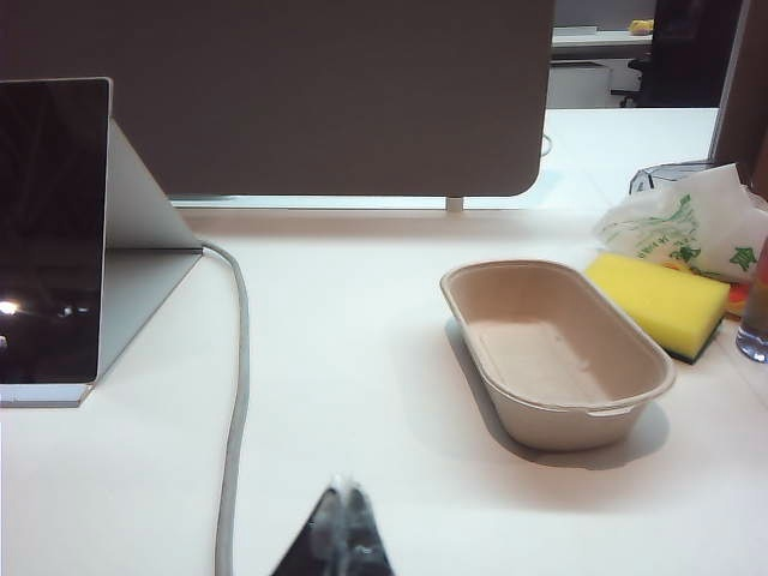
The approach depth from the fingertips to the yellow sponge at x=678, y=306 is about 27 centimetres.
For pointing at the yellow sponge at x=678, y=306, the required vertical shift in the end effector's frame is down.
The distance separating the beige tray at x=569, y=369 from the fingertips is 32 centimetres.
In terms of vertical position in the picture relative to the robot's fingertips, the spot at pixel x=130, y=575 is further down.
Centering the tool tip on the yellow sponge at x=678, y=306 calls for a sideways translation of 21 centimetres right.
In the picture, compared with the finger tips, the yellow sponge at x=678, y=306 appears higher.
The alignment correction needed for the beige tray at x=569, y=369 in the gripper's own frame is 13 centimetres right and 17 centimetres down.
